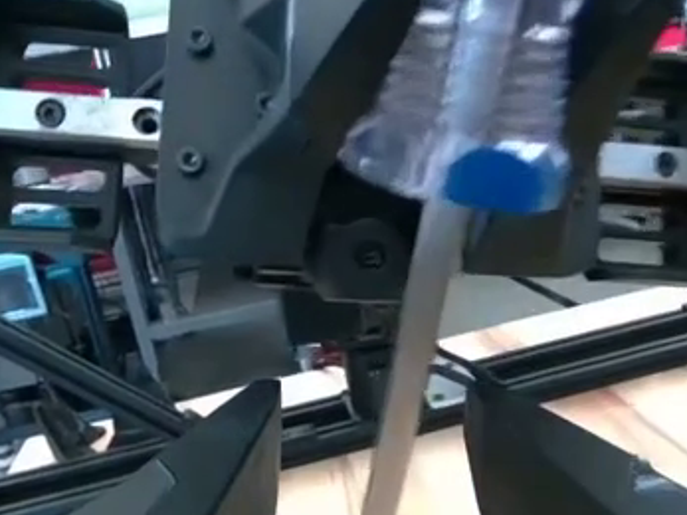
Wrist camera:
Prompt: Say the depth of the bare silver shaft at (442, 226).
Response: About 9.7 cm.

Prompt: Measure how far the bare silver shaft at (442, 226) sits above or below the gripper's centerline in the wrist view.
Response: Up: 3.1 cm.

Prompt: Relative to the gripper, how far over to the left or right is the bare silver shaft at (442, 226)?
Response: Right: 0.9 cm.

